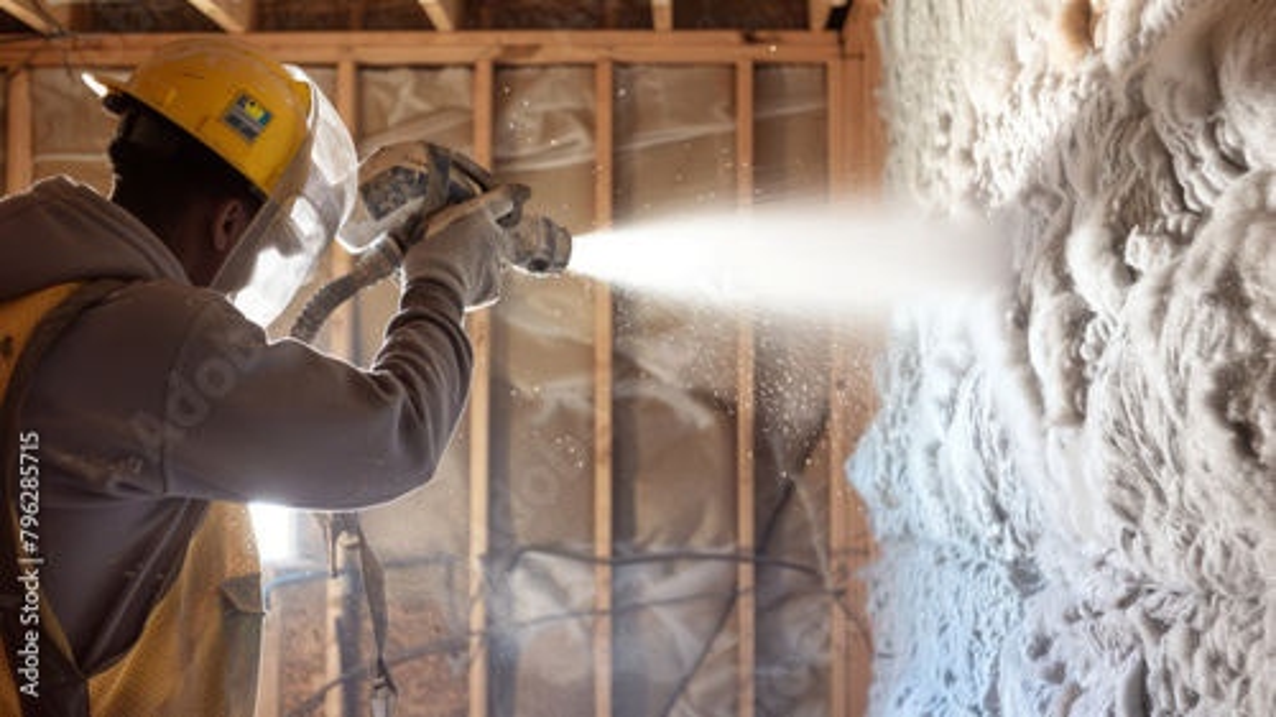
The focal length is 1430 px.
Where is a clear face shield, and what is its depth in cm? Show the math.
Position in the image: (294, 218)
Endpoints: (248, 317), (340, 118)
Span in the image = √((340 - 248)² + (317 - 118)²) = 219 px
Real span ≈ 26.2 cm
Distance from the camera = focal length × real span / span in the image = 1430 × 26.2 / 219 = 171.1 cm
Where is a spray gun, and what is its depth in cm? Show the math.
Position in the image: (424, 200)
Endpoints: (340, 241), (529, 195)
Span in the image = √((529 - 340)² + (241 - 195)²) = 195 px
Real span ≈ 23.9 cm
Distance from the camera = focal length × real span / span in the image = 1430 × 23.9 / 195 = 175.3 cm
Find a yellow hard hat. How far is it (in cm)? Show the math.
Position in the image: (225, 103)
Endpoints: (95, 75), (304, 141)
Span in the image = √((304 - 95)² + (141 - 75)²) = 219 px
Real span ≈ 24.7 cm
Distance from the camera = focal length × real span / span in the image = 1430 × 24.7 / 219 = 161.3 cm
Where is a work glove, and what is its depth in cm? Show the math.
Position in the image: (463, 246)
Endpoints: (407, 287), (524, 197)
Span in the image = √((524 - 407)² + (287 - 197)²) = 148 px
Real span ≈ 17.8 cm
Distance from the camera = focal length × real span / span in the image = 1430 × 17.8 / 148 = 172.0 cm
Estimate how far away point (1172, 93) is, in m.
1.408
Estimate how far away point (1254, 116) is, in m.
1.299
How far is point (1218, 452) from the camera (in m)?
1.336
